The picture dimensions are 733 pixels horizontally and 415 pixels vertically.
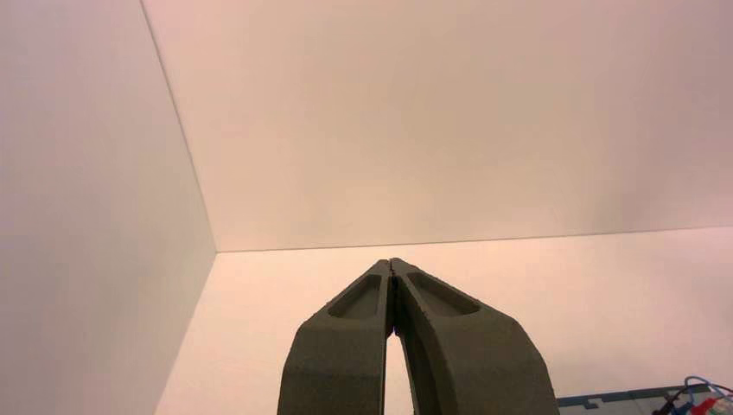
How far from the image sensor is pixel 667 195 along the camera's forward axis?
0.746 metres

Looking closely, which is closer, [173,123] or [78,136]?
[78,136]

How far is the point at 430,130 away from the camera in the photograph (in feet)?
2.100

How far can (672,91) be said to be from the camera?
0.621 metres

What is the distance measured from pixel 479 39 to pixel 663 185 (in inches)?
19.48

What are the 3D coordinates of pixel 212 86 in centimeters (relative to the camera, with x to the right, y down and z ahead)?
(-23.9, -19.4, 58.0)

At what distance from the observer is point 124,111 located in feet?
1.532

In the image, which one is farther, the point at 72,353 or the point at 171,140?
the point at 171,140

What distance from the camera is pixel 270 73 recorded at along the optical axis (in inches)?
22.58

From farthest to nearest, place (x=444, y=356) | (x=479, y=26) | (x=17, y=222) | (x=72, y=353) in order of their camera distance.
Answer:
(x=479, y=26)
(x=72, y=353)
(x=17, y=222)
(x=444, y=356)

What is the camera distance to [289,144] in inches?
25.30

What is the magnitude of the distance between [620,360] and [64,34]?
0.823 metres

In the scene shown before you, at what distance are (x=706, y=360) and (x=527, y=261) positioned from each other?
29.1 centimetres

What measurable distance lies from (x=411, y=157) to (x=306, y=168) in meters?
0.187

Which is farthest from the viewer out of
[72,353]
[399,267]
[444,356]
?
[72,353]

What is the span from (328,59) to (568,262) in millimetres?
585

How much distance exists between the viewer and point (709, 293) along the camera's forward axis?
26.07 inches

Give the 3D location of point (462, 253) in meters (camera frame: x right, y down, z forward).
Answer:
(0.194, 0.087, 0.755)

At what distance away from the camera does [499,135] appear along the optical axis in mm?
651

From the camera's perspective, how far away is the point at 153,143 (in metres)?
0.533

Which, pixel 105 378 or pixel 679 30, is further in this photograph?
pixel 679 30

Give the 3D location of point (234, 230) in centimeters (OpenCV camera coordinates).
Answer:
(-25.9, 3.9, 74.1)

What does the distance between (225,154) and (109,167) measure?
222 millimetres
